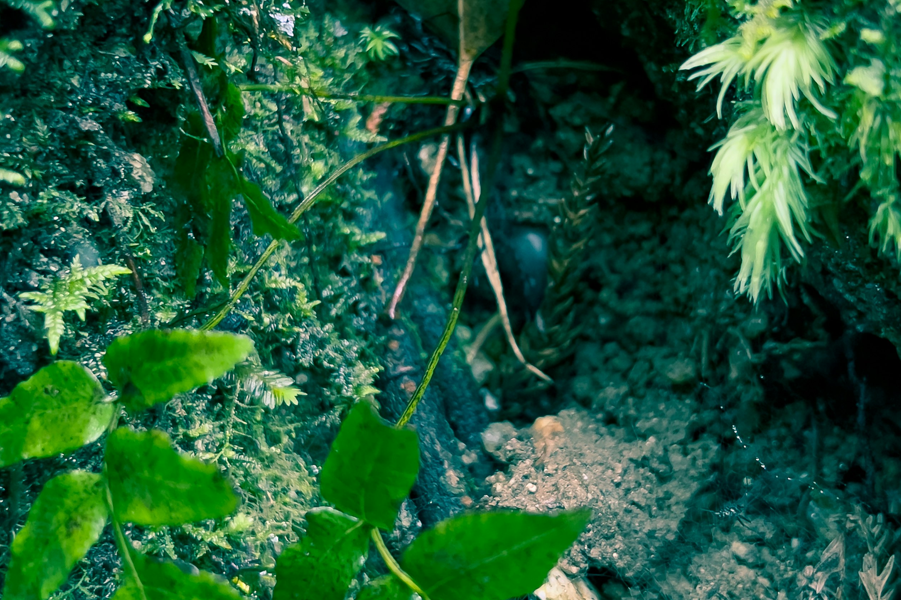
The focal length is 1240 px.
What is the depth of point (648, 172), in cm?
16.6
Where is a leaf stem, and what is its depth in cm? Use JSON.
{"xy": [309, 205], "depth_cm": 15.0}
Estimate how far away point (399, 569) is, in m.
0.122
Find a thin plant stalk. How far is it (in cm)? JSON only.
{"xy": [483, 186], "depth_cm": 15.8}
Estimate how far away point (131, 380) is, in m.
0.116
